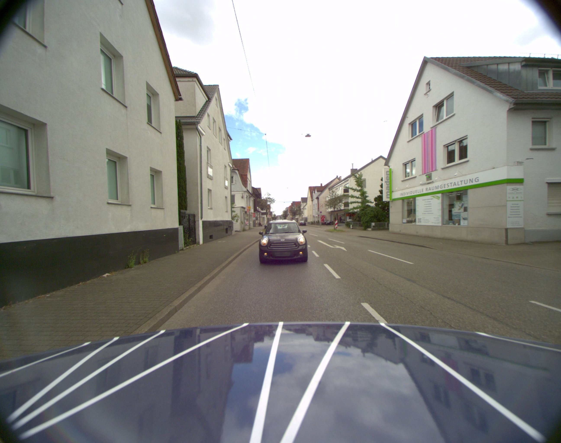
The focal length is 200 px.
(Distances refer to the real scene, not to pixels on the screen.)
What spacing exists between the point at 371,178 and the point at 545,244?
28860 millimetres

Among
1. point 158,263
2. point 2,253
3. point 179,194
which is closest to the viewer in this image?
point 2,253

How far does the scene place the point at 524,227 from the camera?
31.3 ft

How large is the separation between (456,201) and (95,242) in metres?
19.6

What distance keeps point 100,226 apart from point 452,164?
17613mm

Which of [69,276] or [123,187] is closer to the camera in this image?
[69,276]

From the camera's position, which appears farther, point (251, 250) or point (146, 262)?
point (251, 250)

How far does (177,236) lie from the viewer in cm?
937

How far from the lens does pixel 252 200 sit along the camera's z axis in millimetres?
37223

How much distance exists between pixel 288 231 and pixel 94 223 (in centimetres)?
720

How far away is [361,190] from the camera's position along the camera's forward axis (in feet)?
104

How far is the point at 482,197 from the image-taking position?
1057cm

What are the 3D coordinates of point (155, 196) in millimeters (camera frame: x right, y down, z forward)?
(-5013, -1070, 7860)

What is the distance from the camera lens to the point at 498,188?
978 cm

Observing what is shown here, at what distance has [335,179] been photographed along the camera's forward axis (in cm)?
5052

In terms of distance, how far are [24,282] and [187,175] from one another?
9.08 meters

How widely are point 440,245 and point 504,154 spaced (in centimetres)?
516

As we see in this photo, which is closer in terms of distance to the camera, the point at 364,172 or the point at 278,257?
the point at 278,257

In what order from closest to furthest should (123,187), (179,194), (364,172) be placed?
(123,187)
(179,194)
(364,172)

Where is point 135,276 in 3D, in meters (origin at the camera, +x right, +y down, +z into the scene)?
(-4.21, 1.53, 5.68)

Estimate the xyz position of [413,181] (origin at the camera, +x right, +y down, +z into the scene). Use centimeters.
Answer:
(1064, -337, 1583)

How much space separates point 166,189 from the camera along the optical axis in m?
8.22

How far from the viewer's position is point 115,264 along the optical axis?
5.57 m
